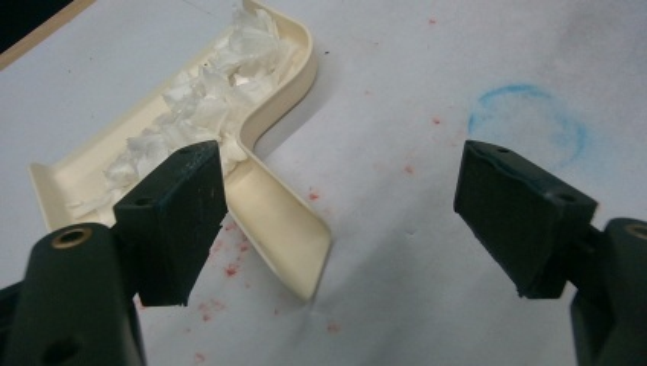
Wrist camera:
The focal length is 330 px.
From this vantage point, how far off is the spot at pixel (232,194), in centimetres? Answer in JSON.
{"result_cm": 17}
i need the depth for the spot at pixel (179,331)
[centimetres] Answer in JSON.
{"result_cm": 14}
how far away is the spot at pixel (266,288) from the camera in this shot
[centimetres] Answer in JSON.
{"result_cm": 14}
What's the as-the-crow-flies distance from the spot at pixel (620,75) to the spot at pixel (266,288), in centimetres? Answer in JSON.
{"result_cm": 18}
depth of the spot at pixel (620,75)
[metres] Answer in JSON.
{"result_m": 0.14}
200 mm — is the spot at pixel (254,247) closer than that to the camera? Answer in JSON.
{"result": true}
